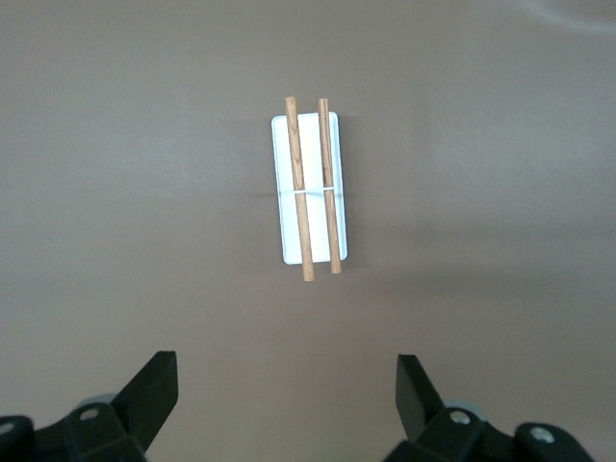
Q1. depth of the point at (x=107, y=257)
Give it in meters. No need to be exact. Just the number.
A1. 0.62

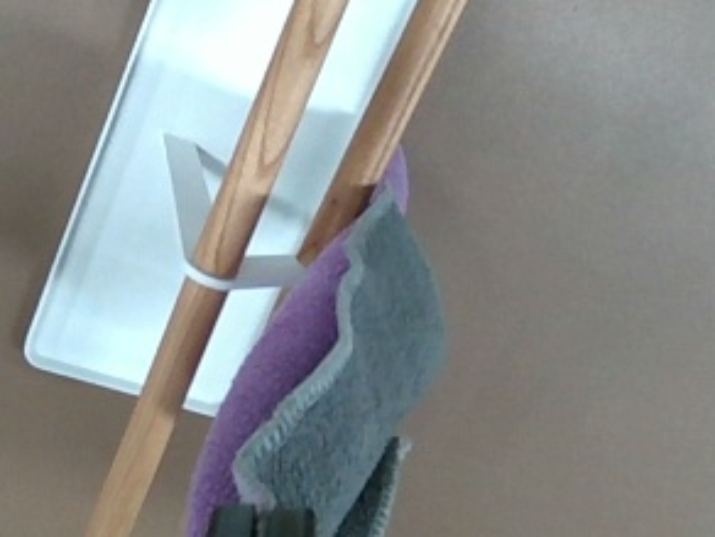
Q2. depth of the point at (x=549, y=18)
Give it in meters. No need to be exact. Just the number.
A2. 0.42

